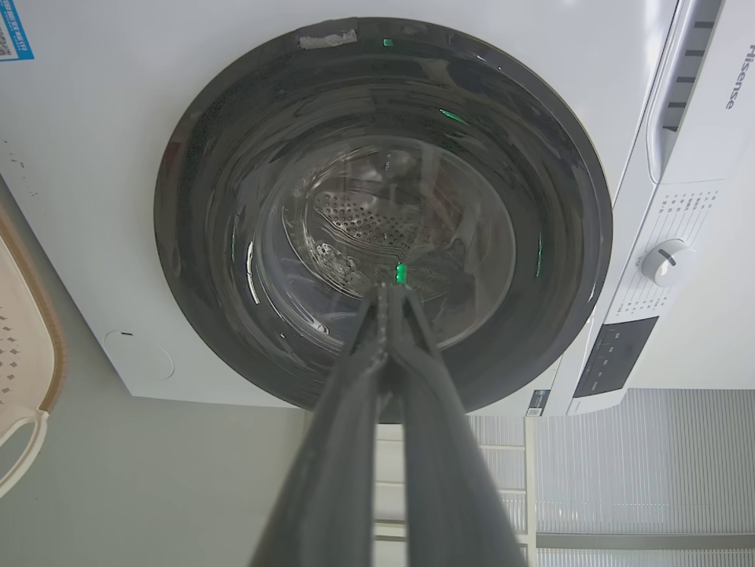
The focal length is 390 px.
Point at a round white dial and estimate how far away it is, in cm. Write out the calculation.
Pixel: (667, 264)
Edges: (653, 281), (684, 243)
Size in the image = sqrt((684 - 653)^2 + (281 - 243)^2) = 49 px
Actual size: about 5.8 cm
Depth = focal length * actual size / size in the image = 390 * 5.8 / 49 = 46.2 cm
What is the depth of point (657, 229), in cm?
46.3
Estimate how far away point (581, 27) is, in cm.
32.6
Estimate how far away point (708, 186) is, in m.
0.436
